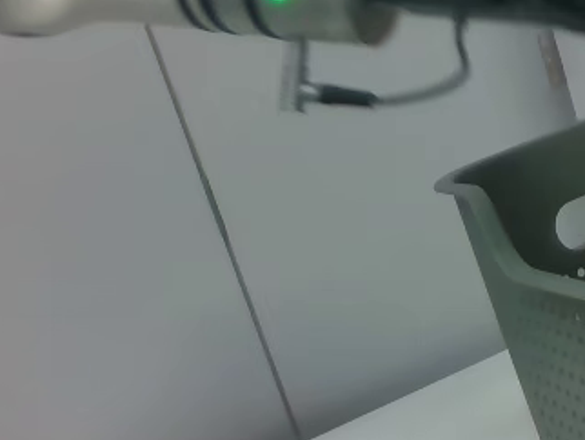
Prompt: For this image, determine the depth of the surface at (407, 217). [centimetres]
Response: about 89.9cm

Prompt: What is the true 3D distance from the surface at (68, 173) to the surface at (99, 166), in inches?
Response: about 0.9in

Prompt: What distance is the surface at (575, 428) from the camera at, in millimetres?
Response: about 477mm

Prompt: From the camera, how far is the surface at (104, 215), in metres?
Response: about 0.838m

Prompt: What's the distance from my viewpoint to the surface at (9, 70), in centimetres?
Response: about 80.8cm

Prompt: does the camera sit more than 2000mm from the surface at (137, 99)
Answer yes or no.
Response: no

